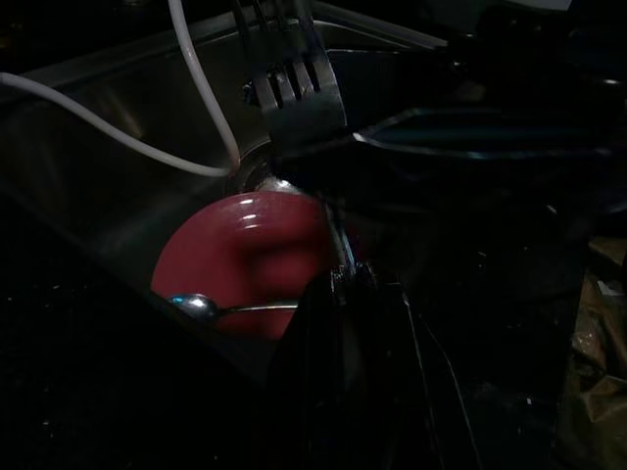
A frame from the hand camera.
(1) For this photo, is the fork at 295,90 or the spot at pixel 103,133 closer to the camera?
A) the fork at 295,90
B) the spot at pixel 103,133
Solution: A) the fork at 295,90
(2) How far is it from the spot at pixel 144,76 over to the fork at 295,90?
A) 16 in
B) 8 in
Solution: A) 16 in
(3) distance from camera to the spot at pixel 320,68?
A) 6 in
B) 4 in
C) 3 in
Solution: B) 4 in
(4) Please give distance of the spot at pixel 103,133 from the spot at pixel 276,98.
A) 7 in
B) 15 in
C) 32 in
D) 3 in
Solution: B) 15 in
(5) If you stretched a string from the spot at pixel 170,259 straight to the spot at pixel 320,68, how long would it be?
A) 13 in
B) 6 in
Solution: A) 13 in
(6) Which is the more distant of the spot at pixel 276,103 and the spot at pixel 170,259?
A) the spot at pixel 276,103
B) the spot at pixel 170,259
Solution: B) the spot at pixel 170,259
(7) Give me the range from the camera to the spot at pixel 303,122.
A) 38 in
B) 18 in
C) 9 in
D) 4 in
Solution: D) 4 in
